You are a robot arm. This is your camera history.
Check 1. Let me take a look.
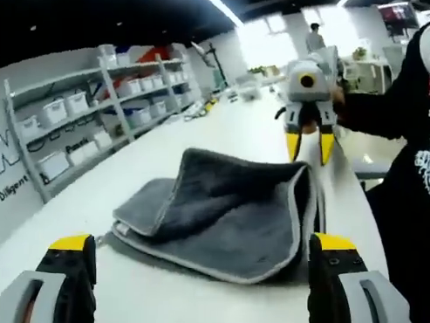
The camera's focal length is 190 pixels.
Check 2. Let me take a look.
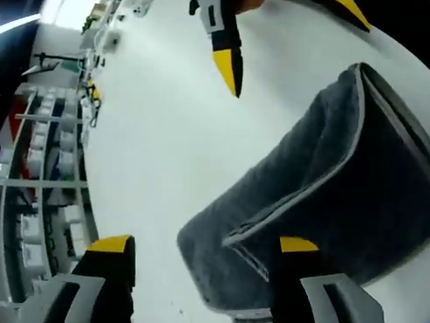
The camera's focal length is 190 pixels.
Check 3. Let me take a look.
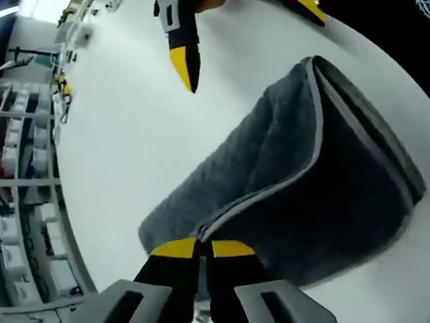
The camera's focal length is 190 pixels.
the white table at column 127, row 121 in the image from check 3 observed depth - 34.8 cm.
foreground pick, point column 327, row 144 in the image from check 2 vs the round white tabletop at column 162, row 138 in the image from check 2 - Point column 327, row 144 in the image from check 2.
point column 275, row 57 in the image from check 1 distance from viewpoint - 493.8 cm.
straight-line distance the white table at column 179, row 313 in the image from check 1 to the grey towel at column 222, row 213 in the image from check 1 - 14.1 cm.
